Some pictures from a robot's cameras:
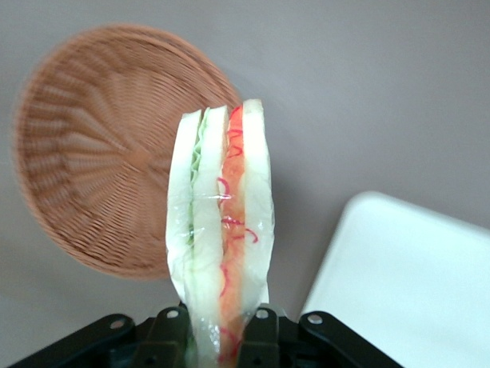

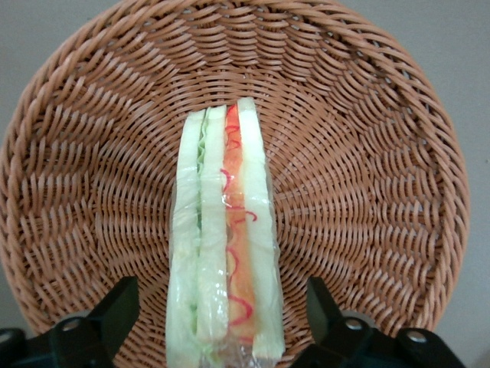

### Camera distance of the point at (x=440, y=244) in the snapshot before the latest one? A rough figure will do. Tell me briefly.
0.39 meters from the camera.

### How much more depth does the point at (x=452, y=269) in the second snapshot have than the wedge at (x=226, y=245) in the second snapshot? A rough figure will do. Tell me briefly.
0.05 meters.

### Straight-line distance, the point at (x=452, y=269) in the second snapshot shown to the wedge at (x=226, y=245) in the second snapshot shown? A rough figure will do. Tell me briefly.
Best guess: 0.15 meters.

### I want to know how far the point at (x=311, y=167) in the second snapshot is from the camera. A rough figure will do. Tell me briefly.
I'd estimate 0.22 meters.

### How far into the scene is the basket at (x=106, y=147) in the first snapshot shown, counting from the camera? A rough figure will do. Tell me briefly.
Looks like 0.40 meters.

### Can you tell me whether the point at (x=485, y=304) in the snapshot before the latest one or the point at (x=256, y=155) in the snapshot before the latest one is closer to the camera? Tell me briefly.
The nearer one is the point at (x=256, y=155) in the snapshot before the latest one.

